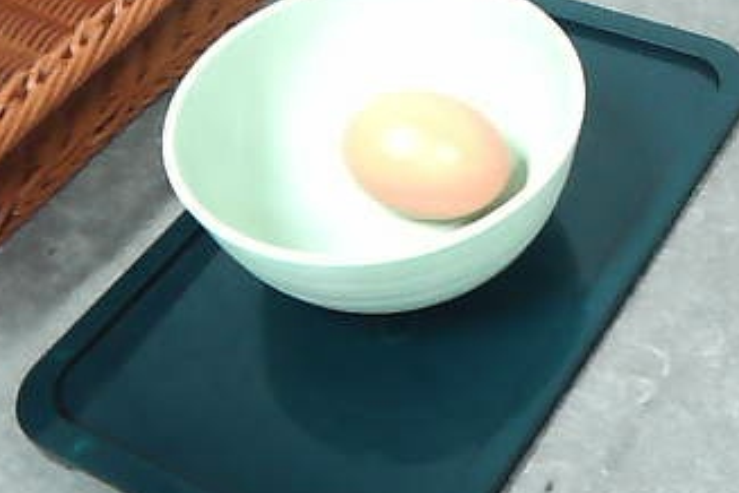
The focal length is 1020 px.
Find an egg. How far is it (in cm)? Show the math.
Pixel: (419, 150)
Endpoints: (400, 210), (455, 99)
Span in the image = sqrt((455 - 400)^2 + (210 - 99)^2) = 124 px
Actual span: about 4.5 cm
Distance from the camera = focal length * actual span / span in the image = 1020 * 4.5 / 124 = 37.0 cm
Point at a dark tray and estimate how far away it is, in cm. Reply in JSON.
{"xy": [340, 446], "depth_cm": 32.3}
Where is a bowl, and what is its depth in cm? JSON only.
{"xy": [258, 116], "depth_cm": 35.6}
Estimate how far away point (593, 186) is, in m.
0.376
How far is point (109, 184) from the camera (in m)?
0.403
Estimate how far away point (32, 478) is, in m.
0.330
